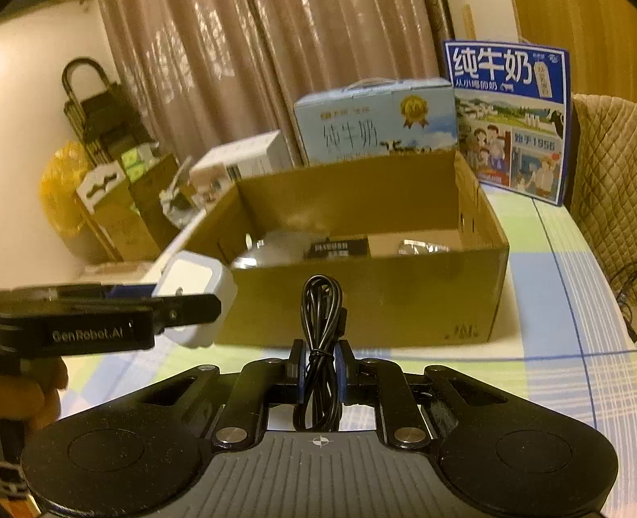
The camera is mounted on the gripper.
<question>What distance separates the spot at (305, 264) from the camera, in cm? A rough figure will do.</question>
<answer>The spot at (305, 264) has a depth from the camera of 24cm.</answer>
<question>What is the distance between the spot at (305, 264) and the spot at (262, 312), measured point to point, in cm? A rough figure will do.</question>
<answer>The 3D distance between the spot at (305, 264) and the spot at (262, 312) comes to 9cm.</answer>
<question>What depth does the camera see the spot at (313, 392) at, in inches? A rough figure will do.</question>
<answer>From the lens, the spot at (313, 392) is about 5in away.</answer>
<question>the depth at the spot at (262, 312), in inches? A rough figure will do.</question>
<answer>The spot at (262, 312) appears at a camera distance of 12in.</answer>
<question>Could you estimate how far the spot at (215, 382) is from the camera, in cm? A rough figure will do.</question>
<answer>Along the camera's viewing axis, the spot at (215, 382) is 8cm out.</answer>
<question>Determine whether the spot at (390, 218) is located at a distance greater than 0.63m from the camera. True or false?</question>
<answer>False</answer>
